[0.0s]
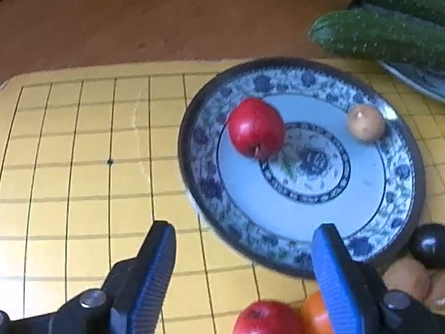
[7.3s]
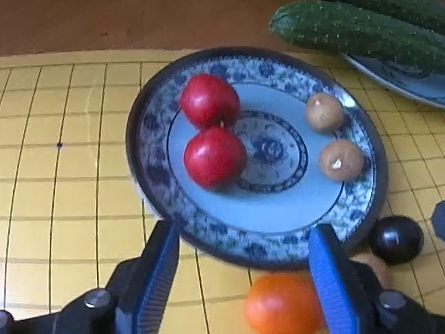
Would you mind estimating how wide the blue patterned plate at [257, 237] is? About 5.8 inches.
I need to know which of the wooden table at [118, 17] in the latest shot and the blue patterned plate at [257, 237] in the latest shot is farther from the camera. That's the wooden table.
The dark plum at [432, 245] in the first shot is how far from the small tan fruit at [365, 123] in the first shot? 3.3 inches or so.
